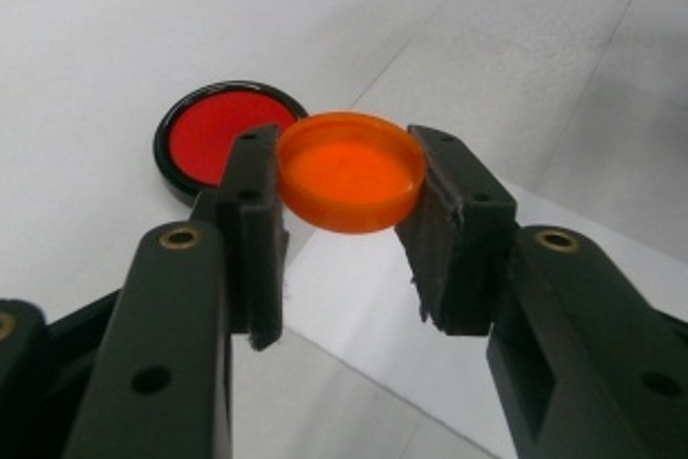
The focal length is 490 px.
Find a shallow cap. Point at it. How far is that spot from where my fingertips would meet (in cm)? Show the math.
Where the fingertips would meet: pixel (330, 191), depth ≈ 10.8 cm
Shallow cap: pixel (350, 171), depth ≈ 8.5 cm
Forward = object depth - fingertip depth = 8.5 - 10.8 = -2.3 cm
Right of the fingertips ≈ 0.3 cm
Down from the fingertips ≈ -0.3 cm
Distance = √(forward² + right² + down²) = √((-2.3)² + 0.3² + (-0.3)²) = 2.3 cm
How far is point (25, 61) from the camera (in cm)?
25.6
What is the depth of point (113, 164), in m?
0.217
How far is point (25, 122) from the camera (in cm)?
23.1
